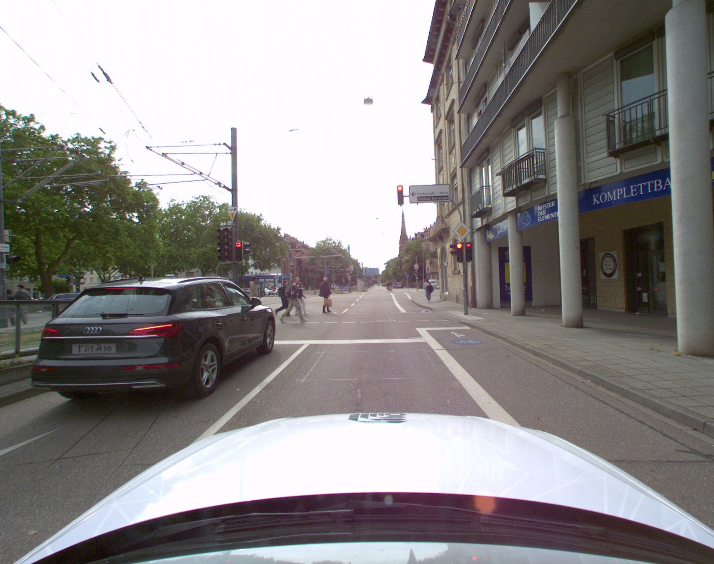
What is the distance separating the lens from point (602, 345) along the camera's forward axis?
669 cm

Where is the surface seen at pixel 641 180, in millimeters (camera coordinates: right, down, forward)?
(6951, -2435, 8193)

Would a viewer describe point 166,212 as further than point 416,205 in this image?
Yes

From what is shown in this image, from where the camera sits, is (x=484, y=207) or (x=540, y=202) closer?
(x=540, y=202)

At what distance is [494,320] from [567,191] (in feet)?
14.7

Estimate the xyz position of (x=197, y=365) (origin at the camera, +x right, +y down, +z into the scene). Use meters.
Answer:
(-2.04, 1.06, 4.59)

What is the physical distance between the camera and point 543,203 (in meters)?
11.1

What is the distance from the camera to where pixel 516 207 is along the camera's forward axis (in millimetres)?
12257

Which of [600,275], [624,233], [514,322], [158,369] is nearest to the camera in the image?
[158,369]

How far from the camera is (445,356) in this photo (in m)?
6.73

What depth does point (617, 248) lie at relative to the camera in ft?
40.8

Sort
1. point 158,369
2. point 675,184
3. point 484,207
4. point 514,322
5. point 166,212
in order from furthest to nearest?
point 166,212, point 484,207, point 514,322, point 675,184, point 158,369

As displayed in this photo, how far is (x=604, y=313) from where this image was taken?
12.1 m

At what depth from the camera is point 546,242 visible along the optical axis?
16.6 meters

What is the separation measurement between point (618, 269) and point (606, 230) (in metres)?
1.61

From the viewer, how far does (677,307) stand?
5.74 meters

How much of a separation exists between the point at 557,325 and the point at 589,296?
6.88 m

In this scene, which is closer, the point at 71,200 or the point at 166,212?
the point at 71,200

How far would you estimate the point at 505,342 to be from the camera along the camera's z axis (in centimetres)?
792

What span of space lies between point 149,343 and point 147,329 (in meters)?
0.17

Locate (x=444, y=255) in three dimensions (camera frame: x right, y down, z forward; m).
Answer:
(6.52, -1.89, 25.49)

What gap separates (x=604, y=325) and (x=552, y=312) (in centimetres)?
425

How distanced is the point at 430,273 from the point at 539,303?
6065 cm
